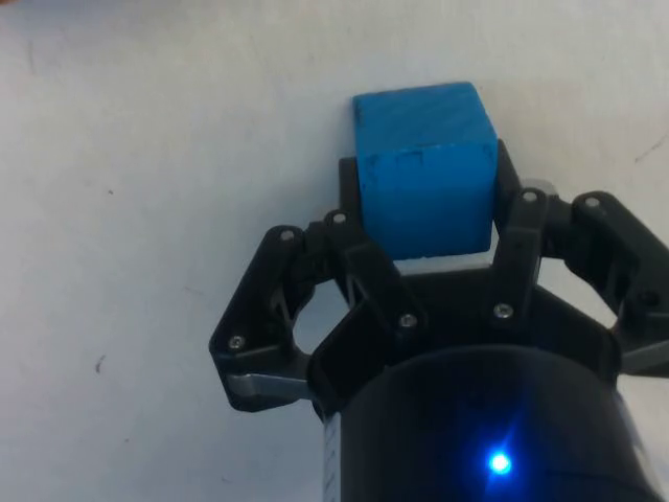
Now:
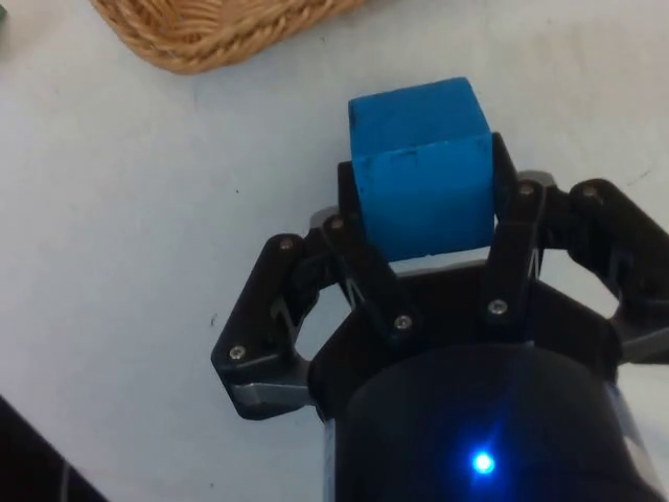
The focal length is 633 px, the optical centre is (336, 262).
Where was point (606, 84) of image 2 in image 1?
[616, 21]
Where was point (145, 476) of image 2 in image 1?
out of view
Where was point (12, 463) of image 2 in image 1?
out of view
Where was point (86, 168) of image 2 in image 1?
out of view
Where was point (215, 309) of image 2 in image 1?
[100, 350]
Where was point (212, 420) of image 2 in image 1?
[114, 484]
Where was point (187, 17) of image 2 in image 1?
out of view
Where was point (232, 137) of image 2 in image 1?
[94, 115]
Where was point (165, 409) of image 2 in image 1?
[51, 476]
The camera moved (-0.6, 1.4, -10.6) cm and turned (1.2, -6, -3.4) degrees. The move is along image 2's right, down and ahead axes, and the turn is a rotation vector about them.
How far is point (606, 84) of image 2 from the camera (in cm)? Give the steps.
Match in image 1: (616, 21)
Lens distortion: small
Without the rotation = (616, 21) rotated by (-1.2, 6, 3.4) degrees = (711, 43)
Parallax in x = 711 - 606 = 105 px
Pixels from centre = 711 - 336 = 375 px
Depth = (focal length * move right - pixels from centre * move ahead) / parallax = (633 * (-0.6) - 375 * (-10.6)) / 105 = (-379.8 - (-3975)) / 105 = 3595.2 / 105 = 34.2 cm
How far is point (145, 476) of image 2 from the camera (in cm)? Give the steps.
Match in image 1: out of view, so can't triangulate
Estimated depth ≈ 60.7 cm
